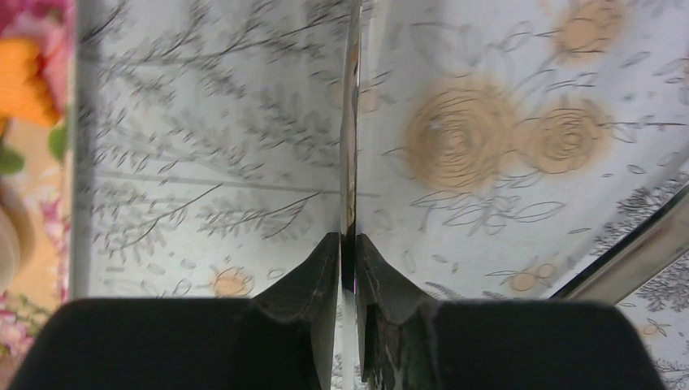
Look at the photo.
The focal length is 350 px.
1. Give me the range from the camera to the spot at (443,247). I need it in m. Answer in JSON.
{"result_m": 0.154}
2. Please estimate how far the spot at (590,163) lies from the spot at (672,301). I need it in m. Answer in JSON.
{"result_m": 0.092}
3. What's the z-distance of the spot at (672,301) from the camera? I need it in m. Answer in JSON.
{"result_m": 0.168}
4. Distance of the spot at (295,78) from the lens? I need it in m. Answer in JSON.
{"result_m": 0.125}
5. What distance is the spot at (162,99) from the camera at? I need it in m. Answer in JSON.
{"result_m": 0.128}
6. Tell me the distance from the camera to the spot at (590,163). I need it in m. Answer in JSON.
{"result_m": 0.138}
7. Need depth of the spot at (496,256) from the camera. I need it in m. Answer in JSON.
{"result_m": 0.156}
8. does the camera sit more than 0.09 meters from the spot at (415,210)
Answer in JSON.
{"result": true}
